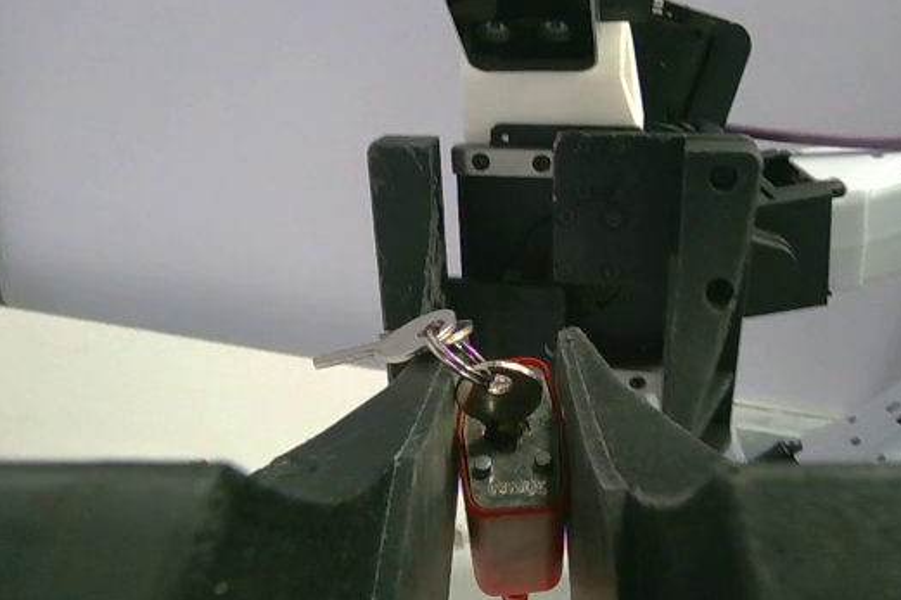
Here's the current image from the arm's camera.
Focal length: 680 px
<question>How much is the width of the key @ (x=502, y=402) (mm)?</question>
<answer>14</answer>
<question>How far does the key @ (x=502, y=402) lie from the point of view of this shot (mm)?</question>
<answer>109</answer>
